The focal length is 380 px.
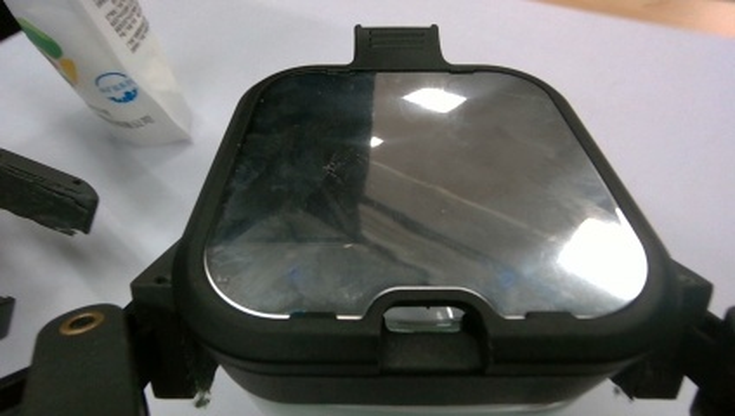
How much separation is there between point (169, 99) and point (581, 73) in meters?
0.242

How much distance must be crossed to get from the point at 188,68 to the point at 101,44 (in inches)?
4.00

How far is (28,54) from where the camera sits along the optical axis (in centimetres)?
31.6

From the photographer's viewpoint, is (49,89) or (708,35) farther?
(49,89)

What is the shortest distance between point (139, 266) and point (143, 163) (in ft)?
0.236

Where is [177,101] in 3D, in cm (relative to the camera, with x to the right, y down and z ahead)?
(-11.4, -6.4, 22.6)

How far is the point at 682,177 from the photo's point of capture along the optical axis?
172 mm

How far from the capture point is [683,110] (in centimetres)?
19.6

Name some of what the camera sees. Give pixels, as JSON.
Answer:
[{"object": "dark-rimmed lid", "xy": [425, 195]}]

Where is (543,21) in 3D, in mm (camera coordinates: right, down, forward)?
(121, -128, 257)

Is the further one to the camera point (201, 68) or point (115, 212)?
point (201, 68)

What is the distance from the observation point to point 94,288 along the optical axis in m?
0.174

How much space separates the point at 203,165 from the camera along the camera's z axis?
0.700 feet

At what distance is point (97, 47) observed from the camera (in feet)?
0.585

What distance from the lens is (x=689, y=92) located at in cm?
20.2

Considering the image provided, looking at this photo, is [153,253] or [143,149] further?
[143,149]

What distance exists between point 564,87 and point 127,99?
243 millimetres

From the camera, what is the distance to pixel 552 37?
9.65 inches
